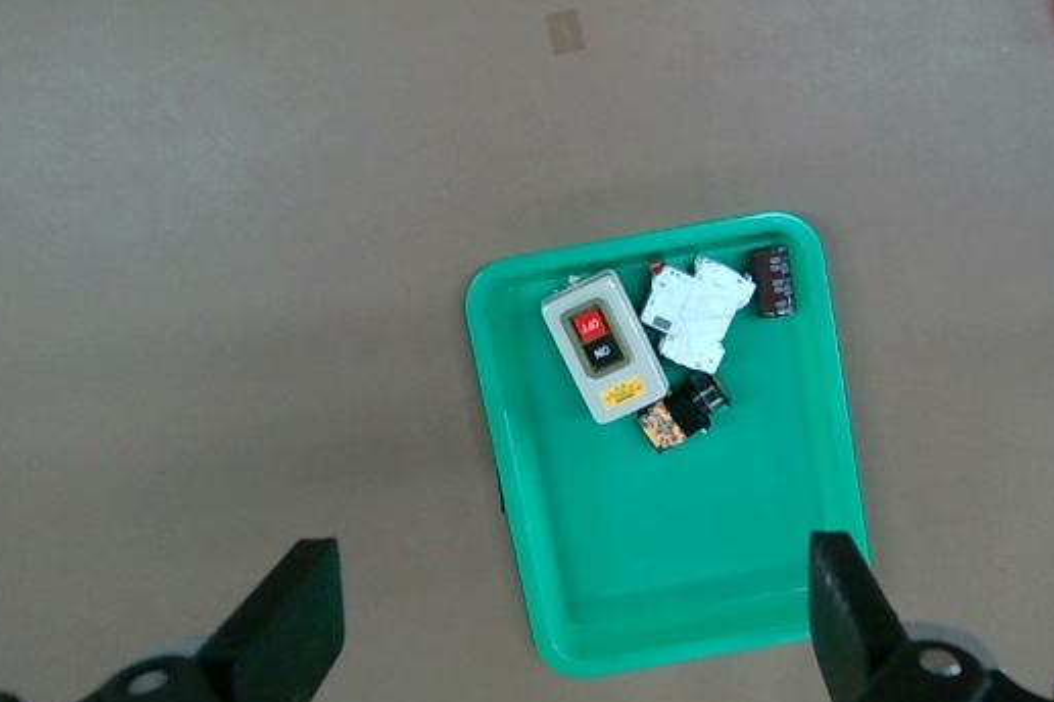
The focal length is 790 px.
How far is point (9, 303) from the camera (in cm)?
60.2
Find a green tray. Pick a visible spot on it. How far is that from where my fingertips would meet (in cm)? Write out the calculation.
Where the fingertips would meet: pixel (579, 550), depth ≈ 16.4 cm
Green tray: pixel (656, 558), depth ≈ 62.8 cm
Ahead = object depth − fingertip depth = 62.8 − 16.4 = 46.4 cm
Right of the fingertips ≈ 3.2 cm
Down from the fingertips ≈ 18.2 cm
Total distance = √(ahead² + right² + down²) = √(46.4² + 3.2² + 18.2²) = 49.9 cm
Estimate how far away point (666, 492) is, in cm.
62.1
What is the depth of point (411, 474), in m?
0.621
